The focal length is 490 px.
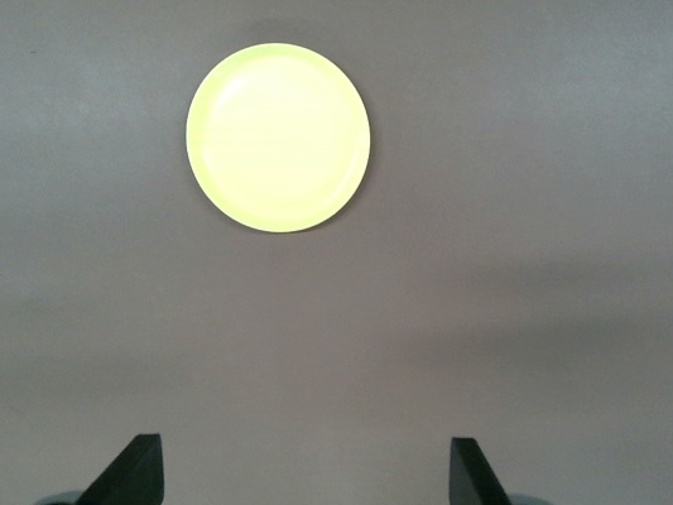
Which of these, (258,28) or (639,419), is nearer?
(258,28)

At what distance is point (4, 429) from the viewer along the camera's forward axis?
1.870 feet

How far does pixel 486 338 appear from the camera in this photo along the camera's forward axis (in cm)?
54.8

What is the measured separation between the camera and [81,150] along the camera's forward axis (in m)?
0.516

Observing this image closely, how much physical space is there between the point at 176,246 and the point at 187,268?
0.026 meters

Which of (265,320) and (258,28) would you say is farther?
(265,320)

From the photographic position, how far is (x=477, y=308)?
1.780 feet

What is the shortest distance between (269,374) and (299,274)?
123mm

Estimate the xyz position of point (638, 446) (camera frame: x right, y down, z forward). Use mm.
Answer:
(365, 234, 570)

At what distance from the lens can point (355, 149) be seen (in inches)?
19.91

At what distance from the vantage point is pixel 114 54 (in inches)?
19.66

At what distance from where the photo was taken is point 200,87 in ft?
1.608

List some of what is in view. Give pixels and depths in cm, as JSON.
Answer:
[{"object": "yellow plate", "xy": [278, 139], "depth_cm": 50.9}]

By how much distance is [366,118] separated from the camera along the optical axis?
1.663ft

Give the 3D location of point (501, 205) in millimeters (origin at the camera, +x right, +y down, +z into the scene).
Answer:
(177, -51, 523)

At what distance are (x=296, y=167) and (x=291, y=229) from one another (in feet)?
0.212

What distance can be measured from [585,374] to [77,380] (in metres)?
0.588

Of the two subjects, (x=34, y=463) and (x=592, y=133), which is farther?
(x=34, y=463)
